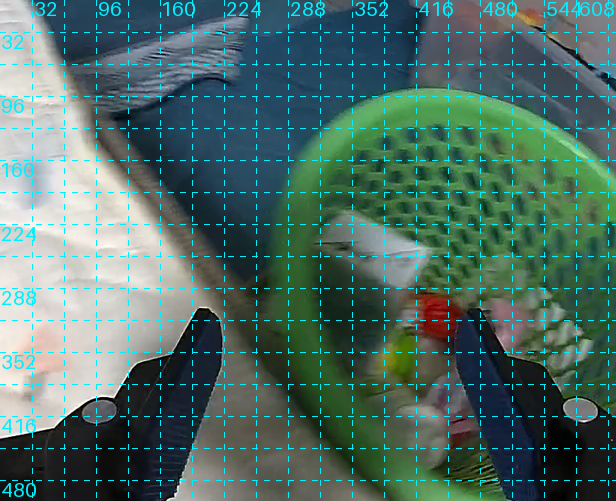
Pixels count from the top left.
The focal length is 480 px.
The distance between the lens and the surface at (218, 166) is 61.5 cm.
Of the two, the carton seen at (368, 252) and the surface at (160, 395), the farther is the carton seen at (368, 252).
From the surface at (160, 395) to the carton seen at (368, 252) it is 22.0 cm.
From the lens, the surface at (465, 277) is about 42.9 cm away.
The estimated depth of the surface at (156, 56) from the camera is 69.8 cm.
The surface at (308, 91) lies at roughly 70.4 cm from the camera.
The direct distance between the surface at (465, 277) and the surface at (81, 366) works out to 34.6 cm.
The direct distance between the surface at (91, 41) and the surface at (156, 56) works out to 14.0 cm.
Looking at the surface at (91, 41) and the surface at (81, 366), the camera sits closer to the surface at (81, 366).
